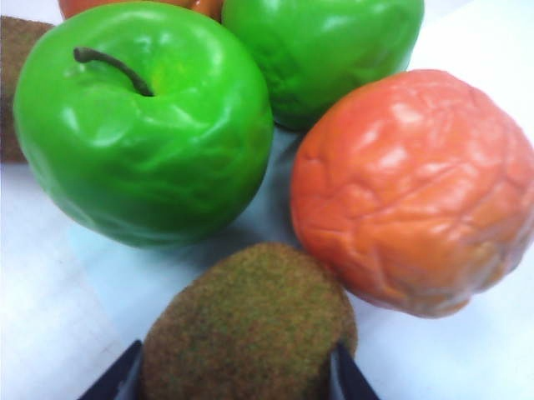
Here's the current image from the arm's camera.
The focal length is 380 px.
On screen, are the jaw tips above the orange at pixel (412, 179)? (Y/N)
N
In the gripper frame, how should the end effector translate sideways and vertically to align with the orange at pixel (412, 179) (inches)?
1.7 in right, 1.5 in up
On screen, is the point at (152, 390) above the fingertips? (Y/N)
N
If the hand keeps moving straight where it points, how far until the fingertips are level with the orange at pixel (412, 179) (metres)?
approx. 0.021 m
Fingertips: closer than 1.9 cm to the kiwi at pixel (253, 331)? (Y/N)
Y
